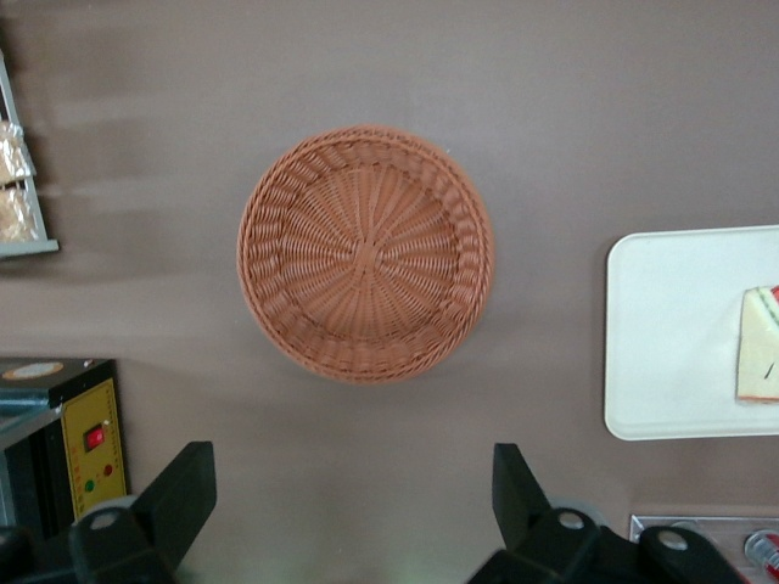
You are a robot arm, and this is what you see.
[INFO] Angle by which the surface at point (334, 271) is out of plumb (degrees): 89 deg
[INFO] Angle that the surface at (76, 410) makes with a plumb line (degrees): 0 deg
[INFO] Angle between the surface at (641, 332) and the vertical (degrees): 89 deg
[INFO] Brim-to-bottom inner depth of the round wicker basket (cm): 5 centimetres
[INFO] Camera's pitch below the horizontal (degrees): 80 deg
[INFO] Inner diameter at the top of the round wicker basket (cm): 27 centimetres
